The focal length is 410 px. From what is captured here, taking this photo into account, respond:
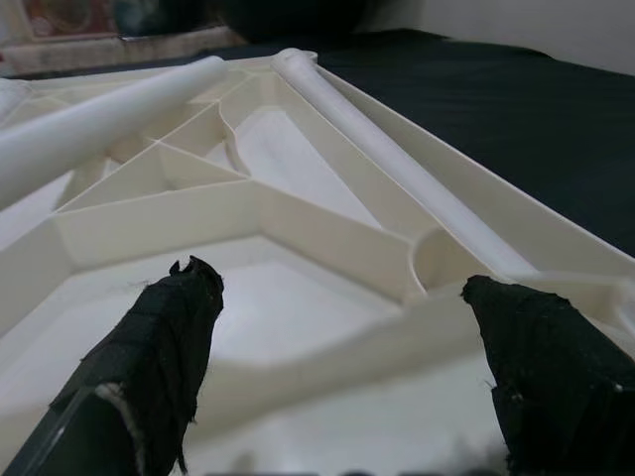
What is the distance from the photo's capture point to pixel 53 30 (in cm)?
87.4

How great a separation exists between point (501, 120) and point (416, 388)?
1.053ft

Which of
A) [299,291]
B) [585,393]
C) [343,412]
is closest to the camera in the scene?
[585,393]

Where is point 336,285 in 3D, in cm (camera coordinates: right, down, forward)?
(0.7, 2.2, 19.7)

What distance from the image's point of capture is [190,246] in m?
0.225

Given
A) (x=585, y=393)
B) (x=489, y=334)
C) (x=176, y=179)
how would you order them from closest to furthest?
(x=585, y=393) < (x=489, y=334) < (x=176, y=179)

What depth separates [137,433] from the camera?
62 millimetres

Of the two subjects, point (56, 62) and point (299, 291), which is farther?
point (56, 62)

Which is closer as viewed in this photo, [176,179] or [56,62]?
[176,179]

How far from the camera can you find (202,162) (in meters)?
0.255

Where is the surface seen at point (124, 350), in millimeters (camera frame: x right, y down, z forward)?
(-31, 18, 64)

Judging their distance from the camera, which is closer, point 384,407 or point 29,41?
point 384,407

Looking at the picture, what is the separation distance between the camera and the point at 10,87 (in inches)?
16.04

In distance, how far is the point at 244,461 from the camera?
0.128m

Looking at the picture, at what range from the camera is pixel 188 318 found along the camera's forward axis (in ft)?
0.265

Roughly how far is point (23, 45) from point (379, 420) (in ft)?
3.555

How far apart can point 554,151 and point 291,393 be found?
11.55 inches

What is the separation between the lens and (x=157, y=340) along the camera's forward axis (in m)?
0.067

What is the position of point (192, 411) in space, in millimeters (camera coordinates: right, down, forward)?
(-27, 35, 83)

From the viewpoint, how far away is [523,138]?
1.136ft

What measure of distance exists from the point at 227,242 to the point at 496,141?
24.3 cm

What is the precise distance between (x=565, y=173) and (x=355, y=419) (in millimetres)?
247

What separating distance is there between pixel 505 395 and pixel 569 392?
18 mm
